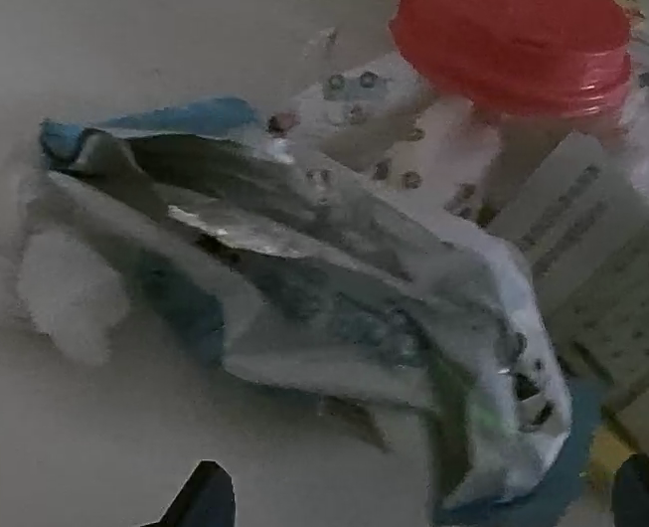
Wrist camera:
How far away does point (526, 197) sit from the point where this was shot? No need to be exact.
18 cm
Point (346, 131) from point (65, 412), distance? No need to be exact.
12 cm
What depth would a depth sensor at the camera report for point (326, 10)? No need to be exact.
27 cm
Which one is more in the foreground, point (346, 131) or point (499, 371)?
point (499, 371)
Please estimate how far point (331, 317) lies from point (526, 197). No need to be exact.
8 cm
